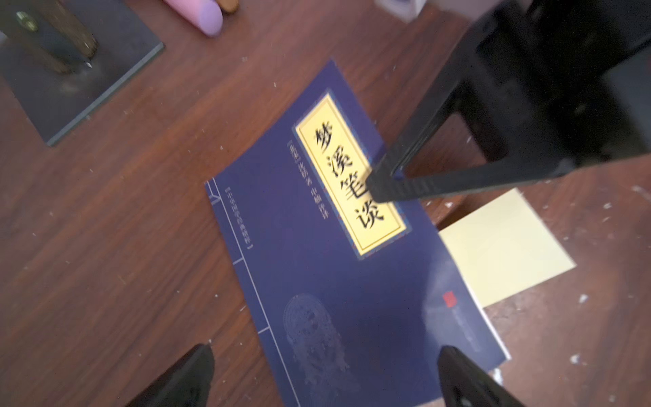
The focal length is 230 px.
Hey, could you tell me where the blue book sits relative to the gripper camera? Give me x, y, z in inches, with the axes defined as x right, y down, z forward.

[0.8, 1.9, 5.5]

